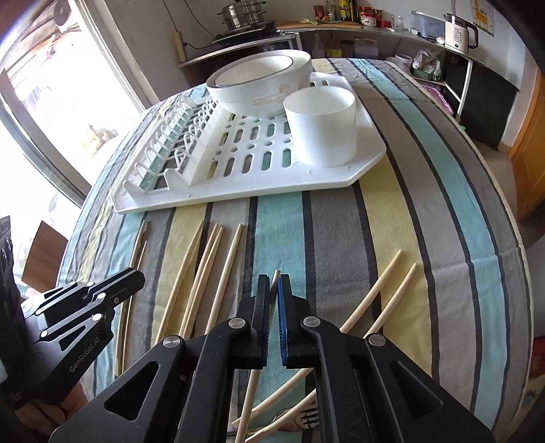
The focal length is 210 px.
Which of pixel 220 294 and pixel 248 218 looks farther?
pixel 248 218

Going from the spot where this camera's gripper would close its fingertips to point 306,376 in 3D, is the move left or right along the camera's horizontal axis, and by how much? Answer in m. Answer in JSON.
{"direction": "right", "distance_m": 0.024}

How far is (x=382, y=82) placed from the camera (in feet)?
0.94

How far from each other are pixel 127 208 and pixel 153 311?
0.480 feet

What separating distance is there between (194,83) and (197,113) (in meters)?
1.12

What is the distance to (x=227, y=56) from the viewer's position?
0.97 meters

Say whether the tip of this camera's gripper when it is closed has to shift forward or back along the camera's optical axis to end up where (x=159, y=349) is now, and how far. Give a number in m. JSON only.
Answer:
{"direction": "back", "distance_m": 0.073}

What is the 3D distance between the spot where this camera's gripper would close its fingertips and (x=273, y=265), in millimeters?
43

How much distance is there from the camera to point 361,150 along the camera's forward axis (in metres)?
0.19

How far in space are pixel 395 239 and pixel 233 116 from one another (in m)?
0.30

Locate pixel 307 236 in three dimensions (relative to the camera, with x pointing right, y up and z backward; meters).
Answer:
(0.031, -0.007, -0.177)

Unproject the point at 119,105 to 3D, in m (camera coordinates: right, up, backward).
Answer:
(-0.970, 0.788, -0.900)

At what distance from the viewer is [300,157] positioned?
20.6 cm

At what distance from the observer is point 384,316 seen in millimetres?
128

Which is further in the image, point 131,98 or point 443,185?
point 131,98

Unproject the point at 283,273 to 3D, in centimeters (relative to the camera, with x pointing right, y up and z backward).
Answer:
(1.0, -3.6, -16.7)

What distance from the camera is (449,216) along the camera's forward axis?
0.495 feet

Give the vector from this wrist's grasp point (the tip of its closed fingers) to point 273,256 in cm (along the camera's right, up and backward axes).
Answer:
(0.1, 1.3, -4.6)

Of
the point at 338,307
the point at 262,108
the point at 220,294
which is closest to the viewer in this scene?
the point at 338,307

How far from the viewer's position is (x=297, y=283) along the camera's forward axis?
0.16 m

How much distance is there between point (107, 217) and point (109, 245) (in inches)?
2.66

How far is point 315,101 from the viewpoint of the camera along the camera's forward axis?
7.06 inches

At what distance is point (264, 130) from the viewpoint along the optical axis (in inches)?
10.11

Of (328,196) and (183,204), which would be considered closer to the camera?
(328,196)

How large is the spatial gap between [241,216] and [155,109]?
0.51m

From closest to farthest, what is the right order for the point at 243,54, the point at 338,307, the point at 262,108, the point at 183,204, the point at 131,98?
the point at 338,307
the point at 183,204
the point at 262,108
the point at 131,98
the point at 243,54

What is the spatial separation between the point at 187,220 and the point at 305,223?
0.413ft
